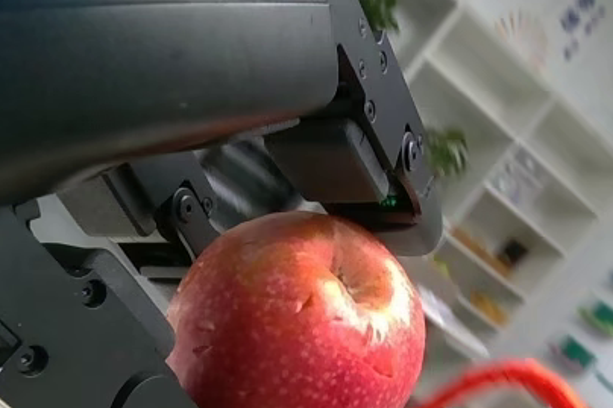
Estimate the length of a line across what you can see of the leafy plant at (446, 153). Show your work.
Physical size ≈ 30.4 cm
Edges: (446, 128), (446, 176)
Size in pixels = 176 − 128 = 48 px
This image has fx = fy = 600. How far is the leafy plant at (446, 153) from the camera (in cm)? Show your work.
Distance = focal length × physical size ÷ size in pixels = 600 × 30.4 ÷ 48 = 380.0 cm
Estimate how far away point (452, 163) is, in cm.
381.2
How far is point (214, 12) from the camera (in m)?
0.07
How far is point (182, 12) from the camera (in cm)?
6.9
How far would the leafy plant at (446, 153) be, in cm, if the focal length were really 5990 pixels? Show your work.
Distance = focal length × physical size ÷ size in pixels = 5990 × 30.4 ÷ 48 = 3793.7 cm
